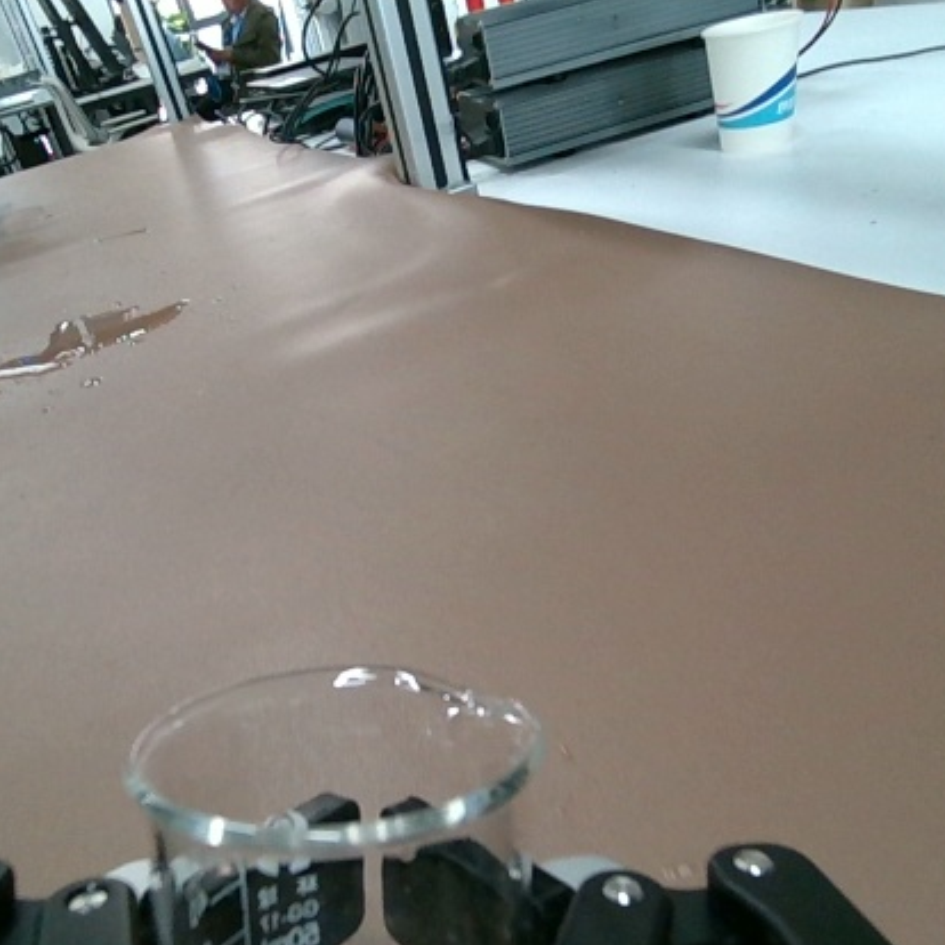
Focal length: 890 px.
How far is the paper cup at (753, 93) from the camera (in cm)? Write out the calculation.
Real span ~ 8.9 cm
Endpoints: (753, 17), (753, 151)
Apparent span = 151 - 17 = 134 px
Distance from the camera = focal length * real span / apparent span = 890 * 8.9 / 134 = 59.1 cm
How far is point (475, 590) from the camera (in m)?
0.268
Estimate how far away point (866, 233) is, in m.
0.462
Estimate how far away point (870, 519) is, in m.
0.254
